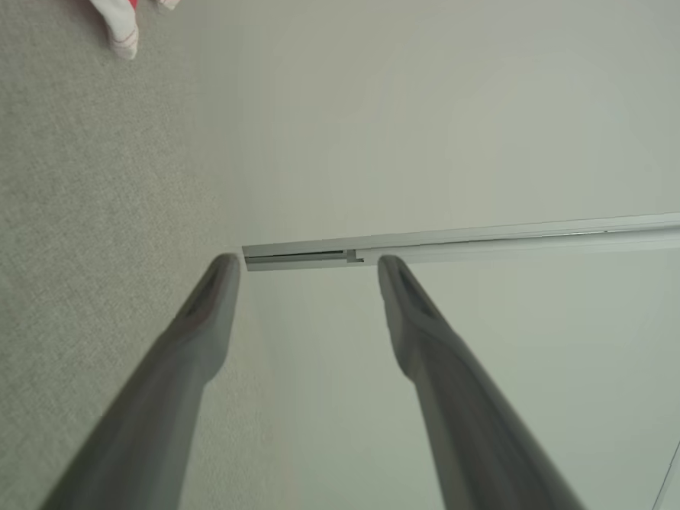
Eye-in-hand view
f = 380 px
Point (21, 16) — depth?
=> 147 mm
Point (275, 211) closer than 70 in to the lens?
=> yes
